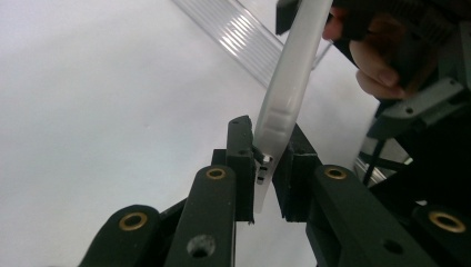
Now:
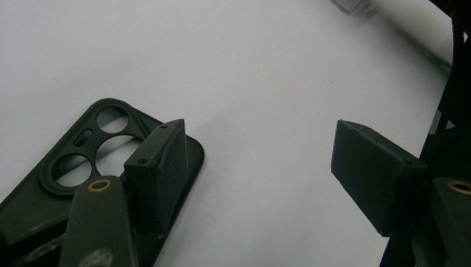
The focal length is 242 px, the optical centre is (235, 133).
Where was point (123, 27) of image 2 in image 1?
[55, 170]
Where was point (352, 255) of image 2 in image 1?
out of view
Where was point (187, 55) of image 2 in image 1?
[119, 188]
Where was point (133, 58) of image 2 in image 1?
[66, 206]
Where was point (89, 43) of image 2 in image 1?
[18, 200]
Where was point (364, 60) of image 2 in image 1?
hidden
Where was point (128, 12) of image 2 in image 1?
[59, 151]
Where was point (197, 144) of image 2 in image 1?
out of view
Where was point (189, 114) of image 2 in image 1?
hidden
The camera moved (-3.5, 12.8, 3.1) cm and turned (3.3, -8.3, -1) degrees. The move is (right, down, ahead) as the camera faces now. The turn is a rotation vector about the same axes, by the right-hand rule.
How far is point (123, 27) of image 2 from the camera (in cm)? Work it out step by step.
Same point in image 1: (55, 170)
Lens distortion: small
Corrected for the turn = (55, 170) rotated by (-3.3, 8.3, 1) degrees = (102, 178)
Shift in y = 178 - 27 = 151 px
Pixels from centre = 178 - 133 = 45 px
Depth = (focal length × move down - pixels from centre × move ahead) / shift = (242 × 12.8 - 45 × 3.1) / 151 = (3097.6 - 139.5) / 151 = 2958.1 / 151 = 19.6 cm
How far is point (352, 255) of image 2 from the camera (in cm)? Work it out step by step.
Same point in image 1: out of view, so can't triangulate
Depth ≈ 17.1 cm
